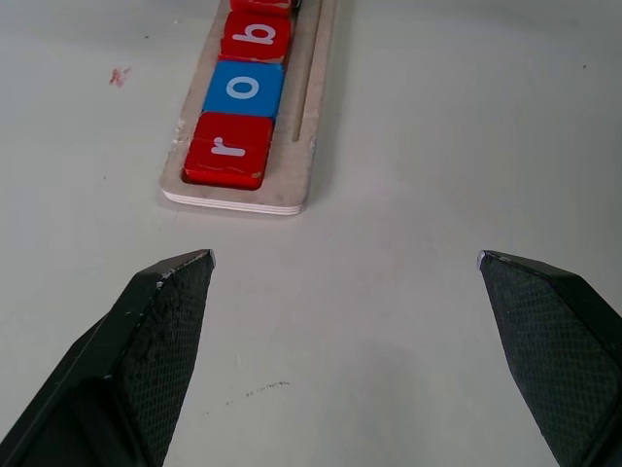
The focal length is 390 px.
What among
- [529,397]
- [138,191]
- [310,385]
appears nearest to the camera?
[529,397]

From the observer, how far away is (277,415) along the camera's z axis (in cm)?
12.0

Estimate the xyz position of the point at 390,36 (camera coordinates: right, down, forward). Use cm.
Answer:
(4.0, -9.7, 19.0)

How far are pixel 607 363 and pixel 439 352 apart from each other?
0.073 m

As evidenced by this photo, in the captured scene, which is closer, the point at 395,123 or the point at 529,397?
the point at 529,397

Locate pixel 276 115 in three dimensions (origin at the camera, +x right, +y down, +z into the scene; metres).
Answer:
(-0.014, -0.050, 0.164)

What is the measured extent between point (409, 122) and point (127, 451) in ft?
0.511

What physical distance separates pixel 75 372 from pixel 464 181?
0.148m

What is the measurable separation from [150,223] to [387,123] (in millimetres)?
107

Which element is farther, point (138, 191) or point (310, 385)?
point (138, 191)

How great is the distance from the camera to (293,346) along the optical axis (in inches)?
5.11

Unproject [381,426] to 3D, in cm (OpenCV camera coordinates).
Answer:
(2.2, 6.1, 11.9)

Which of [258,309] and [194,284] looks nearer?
[194,284]

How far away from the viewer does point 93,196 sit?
152mm

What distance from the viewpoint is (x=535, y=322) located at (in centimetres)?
7.8

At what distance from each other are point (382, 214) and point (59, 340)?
0.404 ft

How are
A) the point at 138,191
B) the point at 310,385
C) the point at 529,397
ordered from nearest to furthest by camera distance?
the point at 529,397 → the point at 310,385 → the point at 138,191

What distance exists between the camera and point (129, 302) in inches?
2.64

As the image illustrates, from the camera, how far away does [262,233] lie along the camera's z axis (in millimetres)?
146

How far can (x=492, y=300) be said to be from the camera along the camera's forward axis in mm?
95

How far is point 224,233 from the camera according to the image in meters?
0.146

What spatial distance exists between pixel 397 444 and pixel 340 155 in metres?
0.108

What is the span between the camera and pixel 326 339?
0.132 m
